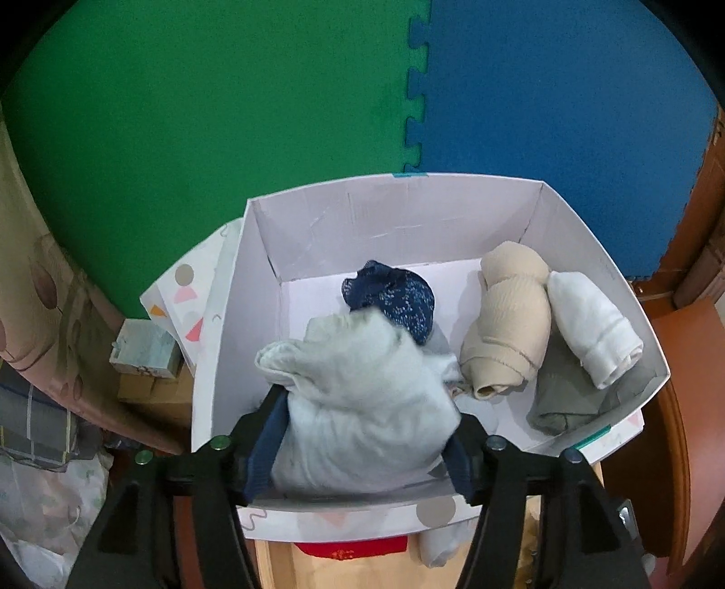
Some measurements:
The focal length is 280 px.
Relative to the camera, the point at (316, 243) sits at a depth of 26 cm.
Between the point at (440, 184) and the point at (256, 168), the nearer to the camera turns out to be the point at (440, 184).
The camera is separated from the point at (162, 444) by 48 cm.
